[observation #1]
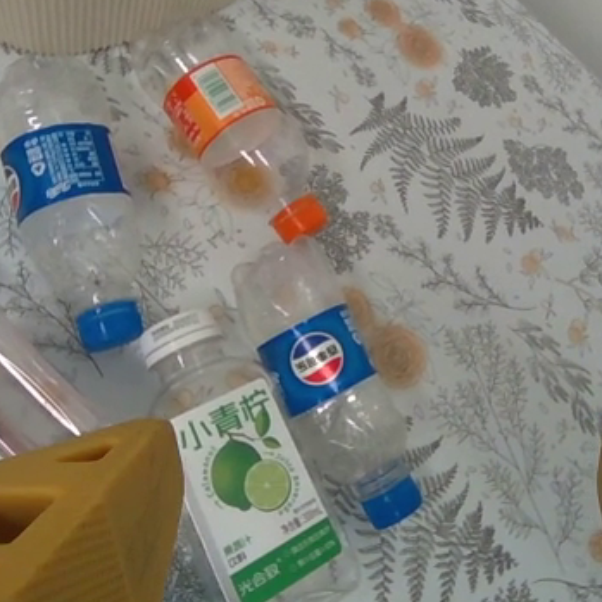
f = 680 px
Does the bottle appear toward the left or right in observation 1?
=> left
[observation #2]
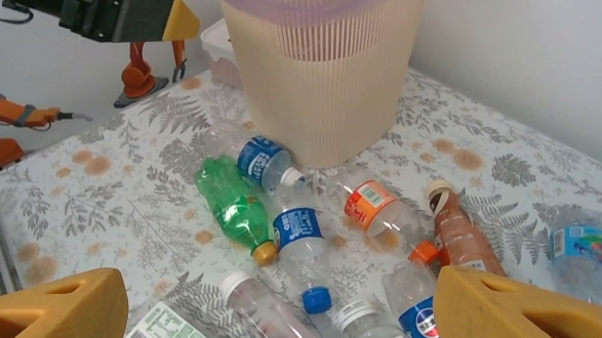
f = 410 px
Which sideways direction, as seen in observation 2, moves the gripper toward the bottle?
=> right
